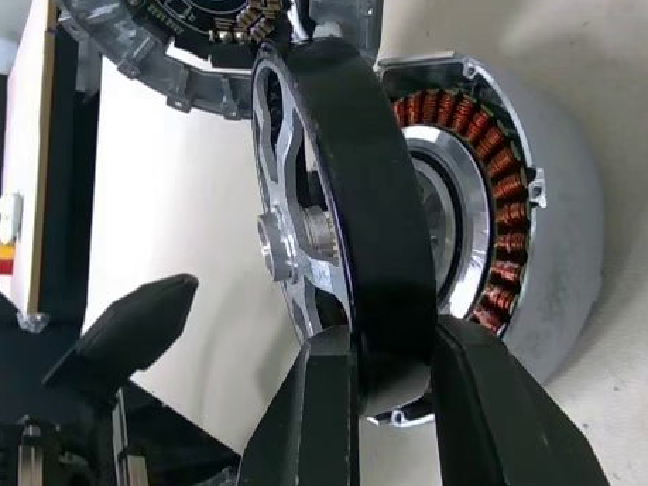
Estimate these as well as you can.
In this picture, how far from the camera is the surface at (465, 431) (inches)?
Looks like 3 inches.
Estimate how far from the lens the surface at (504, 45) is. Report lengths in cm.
The depth is 16 centimeters.
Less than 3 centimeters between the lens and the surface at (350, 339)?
No.
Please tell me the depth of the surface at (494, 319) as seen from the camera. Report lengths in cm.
Estimated at 12 centimeters.
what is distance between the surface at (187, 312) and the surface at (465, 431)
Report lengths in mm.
Roughly 159 millimeters in a straight line.
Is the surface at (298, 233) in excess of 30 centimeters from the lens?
No.
